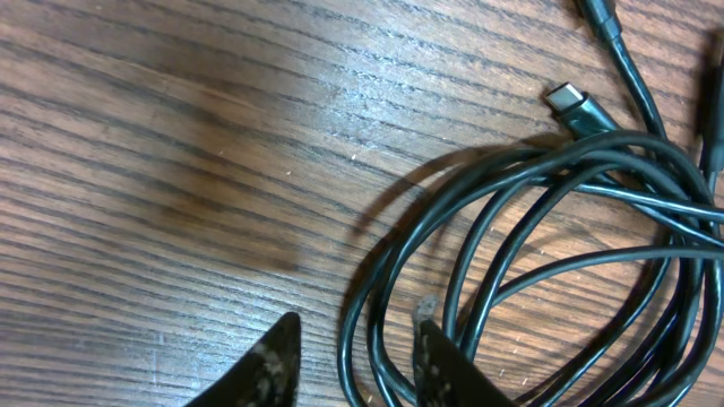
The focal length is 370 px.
Checking: how far is the spot at (192,83) from the spot at (613,211)?
A: 12.8 inches
B: 28.0 inches
C: 5.9 inches
D: 2.7 inches
C
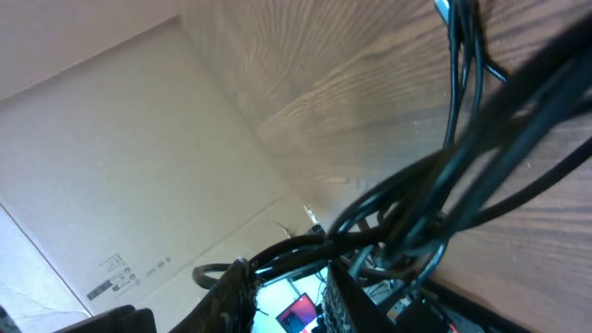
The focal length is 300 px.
Checking: how far is the spot at (218,193) from the spot at (138,18)?
A: 37.2 inches
B: 20.1 inches
C: 127.2 inches
D: 68.8 inches
B
